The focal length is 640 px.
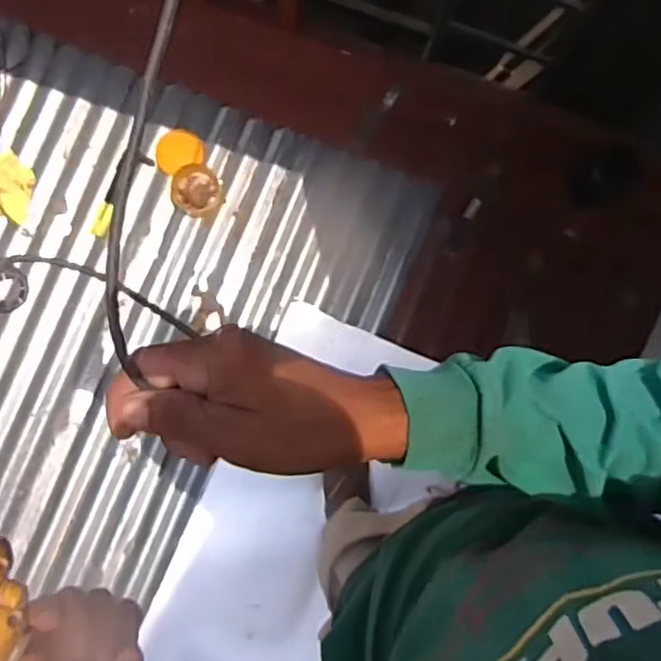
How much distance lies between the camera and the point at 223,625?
1.54 meters

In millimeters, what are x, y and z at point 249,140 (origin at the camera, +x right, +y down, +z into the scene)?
(-207, -481, 1590)

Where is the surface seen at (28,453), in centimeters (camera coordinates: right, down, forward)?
(-77.4, 31.3, 159.8)

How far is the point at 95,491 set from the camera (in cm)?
158.3

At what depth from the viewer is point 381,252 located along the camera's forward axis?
5.085 feet

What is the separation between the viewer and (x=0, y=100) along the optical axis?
1638 mm

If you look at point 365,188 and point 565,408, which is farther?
point 365,188

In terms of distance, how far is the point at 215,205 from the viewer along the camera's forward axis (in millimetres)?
1587

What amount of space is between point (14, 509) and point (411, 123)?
137.8 centimetres

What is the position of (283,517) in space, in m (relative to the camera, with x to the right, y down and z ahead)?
(-0.123, 0.467, 1.618)

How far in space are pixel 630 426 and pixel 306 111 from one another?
1370mm

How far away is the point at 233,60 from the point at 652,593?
60.10 inches

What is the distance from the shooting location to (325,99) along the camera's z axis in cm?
154.8

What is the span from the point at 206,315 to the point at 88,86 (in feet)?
2.33

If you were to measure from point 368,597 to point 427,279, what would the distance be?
3.531ft

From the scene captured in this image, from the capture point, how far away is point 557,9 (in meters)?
2.50

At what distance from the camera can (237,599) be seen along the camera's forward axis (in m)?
1.56

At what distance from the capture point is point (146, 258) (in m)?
1.59

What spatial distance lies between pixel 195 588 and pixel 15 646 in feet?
3.97

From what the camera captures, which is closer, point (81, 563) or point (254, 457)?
point (254, 457)

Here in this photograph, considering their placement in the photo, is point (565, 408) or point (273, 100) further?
point (273, 100)
